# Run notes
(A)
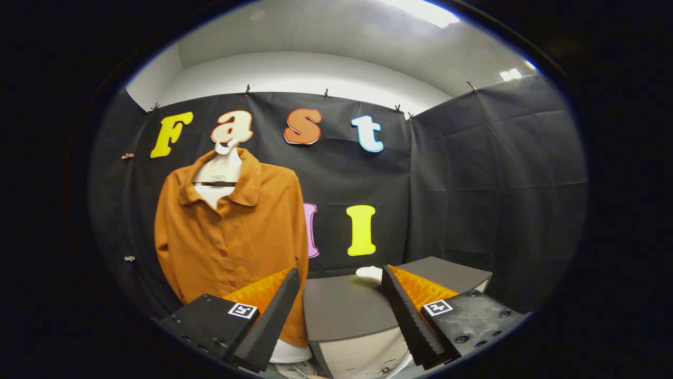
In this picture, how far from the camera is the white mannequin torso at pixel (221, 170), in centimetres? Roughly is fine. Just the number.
35
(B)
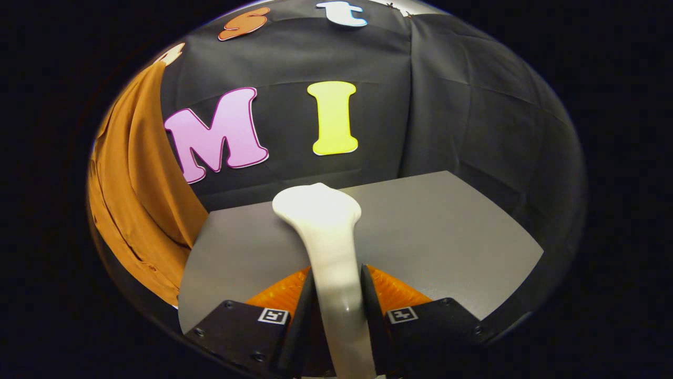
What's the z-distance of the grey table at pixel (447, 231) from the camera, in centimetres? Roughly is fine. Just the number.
19
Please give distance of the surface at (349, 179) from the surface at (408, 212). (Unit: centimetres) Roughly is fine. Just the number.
54
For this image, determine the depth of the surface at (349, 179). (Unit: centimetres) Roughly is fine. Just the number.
75
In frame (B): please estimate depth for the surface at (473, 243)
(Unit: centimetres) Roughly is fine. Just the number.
16
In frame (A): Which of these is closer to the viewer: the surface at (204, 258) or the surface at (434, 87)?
surface at (204, 258)
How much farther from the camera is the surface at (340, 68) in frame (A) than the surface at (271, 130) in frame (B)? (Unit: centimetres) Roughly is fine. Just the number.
59
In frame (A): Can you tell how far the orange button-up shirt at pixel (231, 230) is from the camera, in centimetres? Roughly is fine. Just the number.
32
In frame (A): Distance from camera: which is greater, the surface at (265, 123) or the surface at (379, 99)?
surface at (379, 99)
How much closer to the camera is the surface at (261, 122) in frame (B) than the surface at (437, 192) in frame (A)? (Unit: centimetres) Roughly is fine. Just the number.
44
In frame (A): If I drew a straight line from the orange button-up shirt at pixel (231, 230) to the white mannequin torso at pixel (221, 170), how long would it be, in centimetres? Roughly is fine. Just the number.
17
